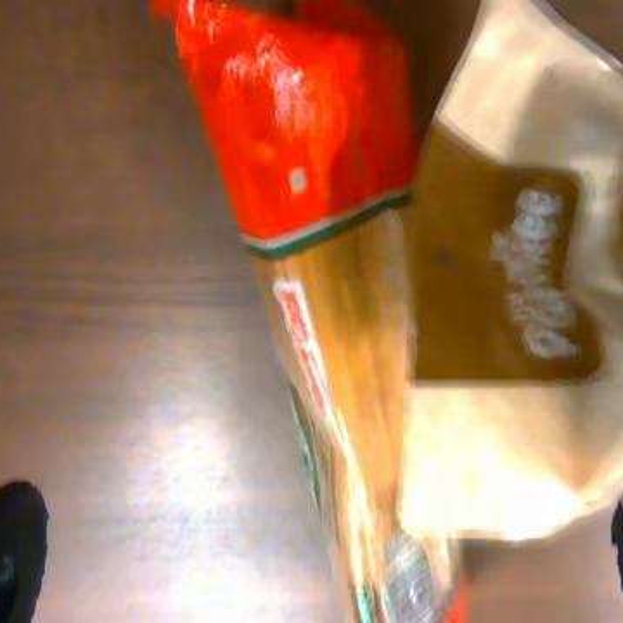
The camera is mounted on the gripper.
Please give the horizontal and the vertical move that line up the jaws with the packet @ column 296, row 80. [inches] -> left: 0.5 inches and up: 2.5 inches
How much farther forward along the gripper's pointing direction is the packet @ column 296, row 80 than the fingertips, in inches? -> about 3.2 inches
